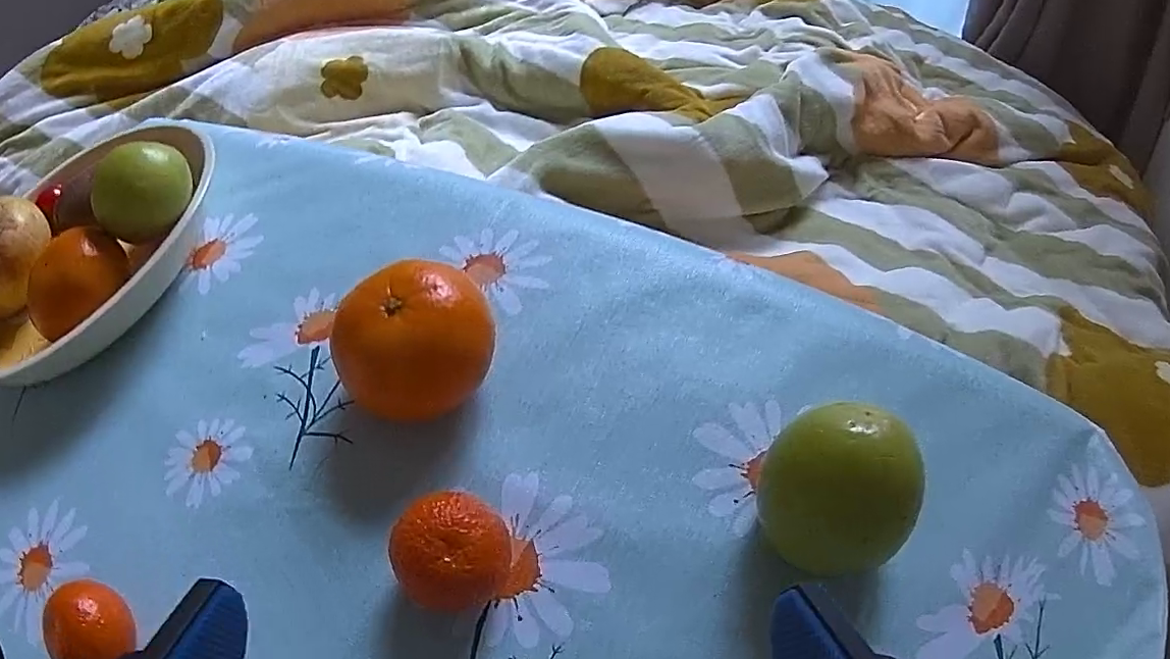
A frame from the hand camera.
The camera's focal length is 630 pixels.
Give me the depth of the green fruit @ (844, 477). In cm, please. Answer in JSON. Answer: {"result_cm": 15.4}
Ranking the flowered quilt @ (629, 71) and the bowl @ (5, 353) by distance from the camera, which comes out farther? Answer in JSON. Answer: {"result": "flowered quilt"}
Width of the large orange @ (413, 335) please. In cm, please. Answer in JSON. Answer: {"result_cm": 5.6}
